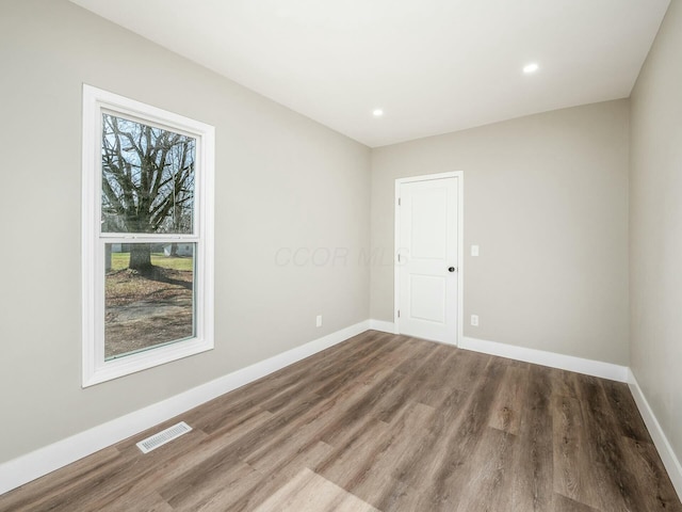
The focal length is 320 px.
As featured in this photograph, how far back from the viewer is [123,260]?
83.1 inches

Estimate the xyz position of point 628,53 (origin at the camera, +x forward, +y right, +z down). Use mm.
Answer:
(2242, 2041, -1435)

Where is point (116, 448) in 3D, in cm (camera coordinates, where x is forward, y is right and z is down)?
(196, -139, 119)

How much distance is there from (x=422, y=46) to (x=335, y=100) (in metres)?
1.08

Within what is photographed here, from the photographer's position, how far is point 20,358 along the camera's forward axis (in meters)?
1.67

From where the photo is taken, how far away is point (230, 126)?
2.66 meters

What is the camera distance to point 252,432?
2129 millimetres

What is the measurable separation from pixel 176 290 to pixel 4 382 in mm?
1012

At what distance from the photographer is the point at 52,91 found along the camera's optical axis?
1747 millimetres

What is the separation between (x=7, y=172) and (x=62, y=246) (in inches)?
17.1

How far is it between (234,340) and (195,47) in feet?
7.43

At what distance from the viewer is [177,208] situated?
2.41 m

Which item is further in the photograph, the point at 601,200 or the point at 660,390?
the point at 601,200

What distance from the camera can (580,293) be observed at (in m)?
3.11

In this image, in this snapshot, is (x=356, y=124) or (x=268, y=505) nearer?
(x=268, y=505)

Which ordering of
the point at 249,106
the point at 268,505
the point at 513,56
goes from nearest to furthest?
the point at 268,505 → the point at 513,56 → the point at 249,106

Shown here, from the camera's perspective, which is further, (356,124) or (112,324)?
(356,124)

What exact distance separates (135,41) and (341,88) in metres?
1.54

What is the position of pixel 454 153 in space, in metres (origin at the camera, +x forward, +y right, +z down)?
(3.82, 1.37, -1.25)

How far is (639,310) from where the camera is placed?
2.47m

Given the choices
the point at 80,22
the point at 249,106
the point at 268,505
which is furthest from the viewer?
the point at 249,106

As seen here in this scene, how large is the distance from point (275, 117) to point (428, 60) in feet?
4.86

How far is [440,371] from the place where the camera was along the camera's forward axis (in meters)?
3.13
